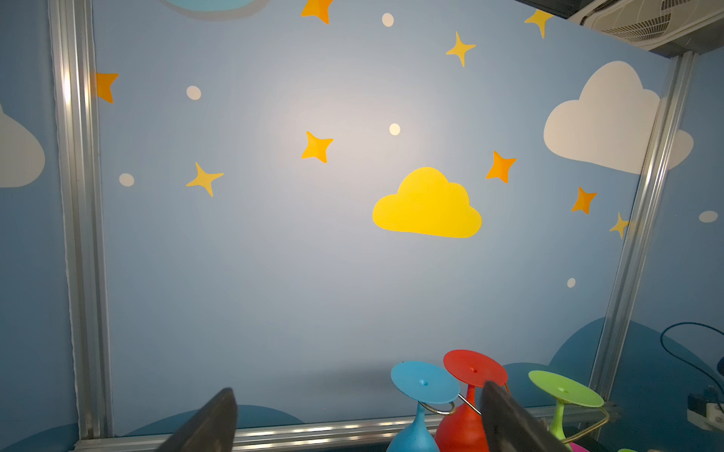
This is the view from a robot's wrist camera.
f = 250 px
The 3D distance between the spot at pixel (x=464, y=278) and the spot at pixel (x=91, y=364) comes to 72.2 cm.
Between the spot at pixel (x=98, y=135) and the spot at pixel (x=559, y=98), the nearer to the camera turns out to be the spot at pixel (x=98, y=135).
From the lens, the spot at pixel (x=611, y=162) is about 61.0 cm away.
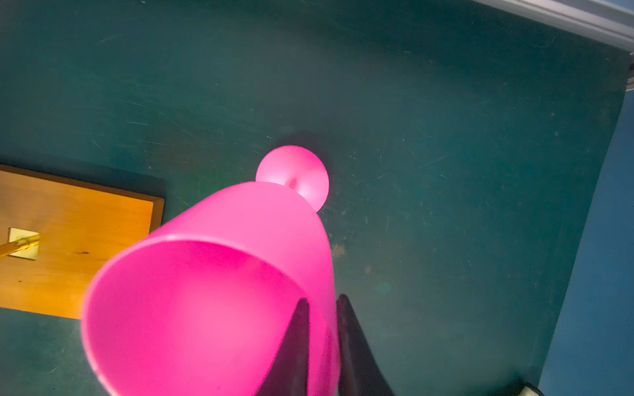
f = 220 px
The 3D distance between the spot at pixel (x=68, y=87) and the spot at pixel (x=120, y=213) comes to 12.3 cm.
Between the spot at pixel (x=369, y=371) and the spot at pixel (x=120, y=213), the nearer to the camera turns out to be the spot at pixel (x=369, y=371).
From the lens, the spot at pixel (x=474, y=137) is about 25.0 cm away.
